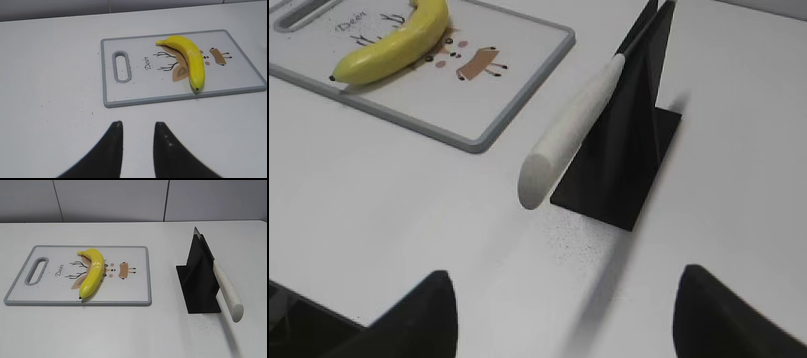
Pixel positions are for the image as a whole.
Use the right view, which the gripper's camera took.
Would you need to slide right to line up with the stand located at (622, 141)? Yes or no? Yes
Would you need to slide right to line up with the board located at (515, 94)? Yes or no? No
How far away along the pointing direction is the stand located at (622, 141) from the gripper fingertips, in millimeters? Estimated 261 mm.
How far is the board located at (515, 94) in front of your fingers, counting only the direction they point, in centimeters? Still 40.0 cm.
